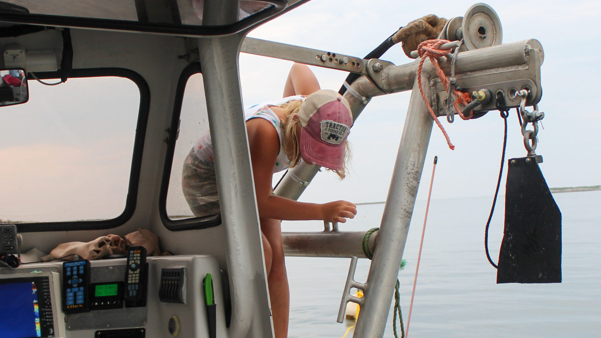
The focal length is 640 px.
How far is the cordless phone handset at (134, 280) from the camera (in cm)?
290.2
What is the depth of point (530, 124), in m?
2.133
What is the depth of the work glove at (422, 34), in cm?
287.9
